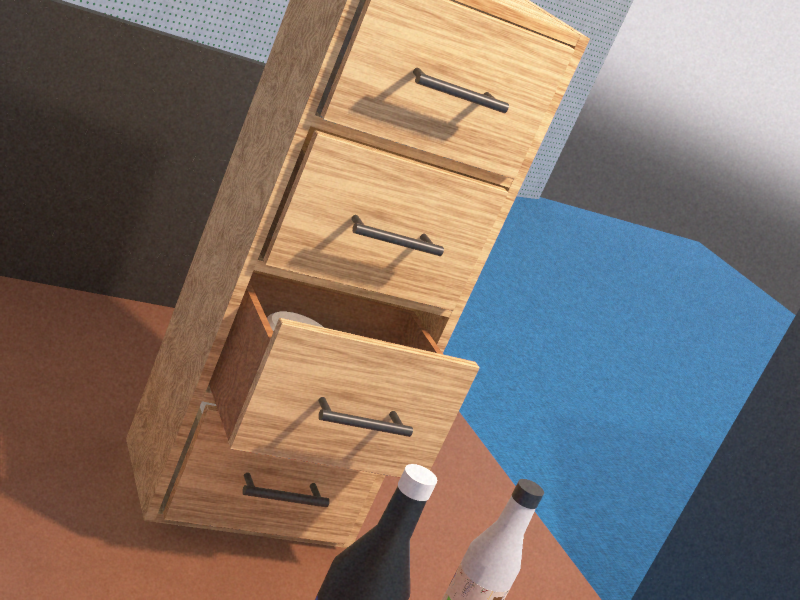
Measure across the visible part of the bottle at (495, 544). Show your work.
Actual span ≈ 4.9 cm
Opposite edges: (478, 536), (520, 557)
Span in the image = √((520 − 478)² + (557 − 536)²) = 47 px
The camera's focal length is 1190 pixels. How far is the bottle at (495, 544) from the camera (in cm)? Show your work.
Depth = focal length × actual span / span in the image = 1190 × 4.9 / 47 = 124.1 cm
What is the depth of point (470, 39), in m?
1.170
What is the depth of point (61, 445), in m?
1.398
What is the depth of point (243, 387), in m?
1.201
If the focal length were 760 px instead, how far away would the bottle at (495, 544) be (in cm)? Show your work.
Depth = focal length × actual span / span in the image = 760 × 4.9 / 47 = 79.2 cm
